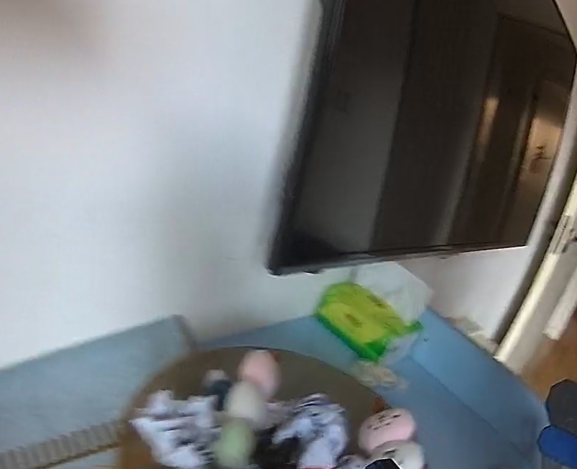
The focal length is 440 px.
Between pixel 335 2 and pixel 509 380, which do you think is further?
pixel 509 380

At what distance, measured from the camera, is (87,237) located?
400mm

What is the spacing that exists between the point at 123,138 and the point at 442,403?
525 millimetres

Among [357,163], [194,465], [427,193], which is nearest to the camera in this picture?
[194,465]

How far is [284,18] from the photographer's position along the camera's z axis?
0.452 metres

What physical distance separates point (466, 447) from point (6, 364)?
56.7cm

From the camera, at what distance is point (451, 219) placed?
2.268 feet

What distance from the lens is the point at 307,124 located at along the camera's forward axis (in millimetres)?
424

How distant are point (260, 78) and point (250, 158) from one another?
9.4cm

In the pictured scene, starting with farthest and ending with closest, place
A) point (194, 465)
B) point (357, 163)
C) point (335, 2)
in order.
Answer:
point (357, 163) > point (335, 2) > point (194, 465)

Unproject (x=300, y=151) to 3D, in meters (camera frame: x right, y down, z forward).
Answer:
(0.014, -0.081, 0.431)

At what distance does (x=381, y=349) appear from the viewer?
61.0 cm

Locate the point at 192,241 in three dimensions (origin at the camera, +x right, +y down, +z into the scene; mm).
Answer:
(-107, 7, 495)

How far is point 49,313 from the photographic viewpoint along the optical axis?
1.304 ft

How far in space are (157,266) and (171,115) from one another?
6.62 inches

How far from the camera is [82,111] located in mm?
352

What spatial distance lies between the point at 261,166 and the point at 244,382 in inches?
10.05

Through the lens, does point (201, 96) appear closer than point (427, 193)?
Yes

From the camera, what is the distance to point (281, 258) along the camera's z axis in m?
0.463

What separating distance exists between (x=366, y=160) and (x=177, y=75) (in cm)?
21.7

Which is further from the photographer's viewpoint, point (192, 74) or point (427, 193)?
point (427, 193)

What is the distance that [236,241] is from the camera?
544 mm

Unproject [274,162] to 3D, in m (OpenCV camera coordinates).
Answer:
(-0.014, -0.087, 0.532)
